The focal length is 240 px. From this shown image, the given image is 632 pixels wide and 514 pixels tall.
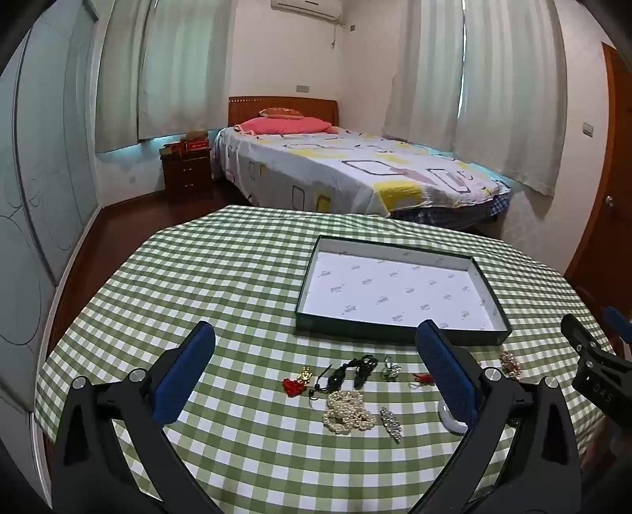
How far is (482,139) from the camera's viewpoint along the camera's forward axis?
1361mm

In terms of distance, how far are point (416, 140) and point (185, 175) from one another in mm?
2059

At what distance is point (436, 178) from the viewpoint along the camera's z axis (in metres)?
1.006

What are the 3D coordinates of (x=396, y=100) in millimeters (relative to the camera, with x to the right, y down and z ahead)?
(753, -1458, 1877)

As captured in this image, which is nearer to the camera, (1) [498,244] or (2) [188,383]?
(2) [188,383]

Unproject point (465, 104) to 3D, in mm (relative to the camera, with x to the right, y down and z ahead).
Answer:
(1163, -1179, 1365)

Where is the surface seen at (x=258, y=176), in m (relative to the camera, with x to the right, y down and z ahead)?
(-0.335, -0.456, 1.334)

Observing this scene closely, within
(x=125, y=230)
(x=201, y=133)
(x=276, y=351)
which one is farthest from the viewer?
(x=201, y=133)

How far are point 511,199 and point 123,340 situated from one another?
2.132 meters

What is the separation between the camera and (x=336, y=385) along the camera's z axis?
0.806 ft

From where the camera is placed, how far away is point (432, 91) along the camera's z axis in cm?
153.4

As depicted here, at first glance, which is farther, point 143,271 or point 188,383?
point 143,271

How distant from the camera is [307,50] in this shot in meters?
2.094

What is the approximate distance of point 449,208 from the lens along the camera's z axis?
0.929m

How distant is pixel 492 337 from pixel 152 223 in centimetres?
210.2

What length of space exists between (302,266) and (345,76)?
2938 mm

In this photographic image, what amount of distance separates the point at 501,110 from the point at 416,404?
1919 mm

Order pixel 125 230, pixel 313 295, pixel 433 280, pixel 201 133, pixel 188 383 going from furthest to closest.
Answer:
pixel 201 133, pixel 125 230, pixel 433 280, pixel 313 295, pixel 188 383

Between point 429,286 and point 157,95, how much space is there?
246.7 cm

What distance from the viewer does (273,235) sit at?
0.532m

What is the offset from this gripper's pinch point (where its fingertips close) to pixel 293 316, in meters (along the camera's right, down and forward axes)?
(-0.033, 0.052, 0.210)

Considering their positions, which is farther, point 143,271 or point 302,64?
point 302,64

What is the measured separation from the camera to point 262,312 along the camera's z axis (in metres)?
0.343

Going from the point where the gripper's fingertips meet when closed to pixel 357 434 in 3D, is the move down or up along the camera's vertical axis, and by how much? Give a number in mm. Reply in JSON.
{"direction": "down", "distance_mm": 150}

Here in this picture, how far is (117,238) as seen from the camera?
55.60 inches

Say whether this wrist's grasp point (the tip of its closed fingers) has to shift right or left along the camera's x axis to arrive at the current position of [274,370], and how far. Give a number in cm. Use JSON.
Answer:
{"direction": "left", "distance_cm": 4.9}

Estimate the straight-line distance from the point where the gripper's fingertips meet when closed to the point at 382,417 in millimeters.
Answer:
179
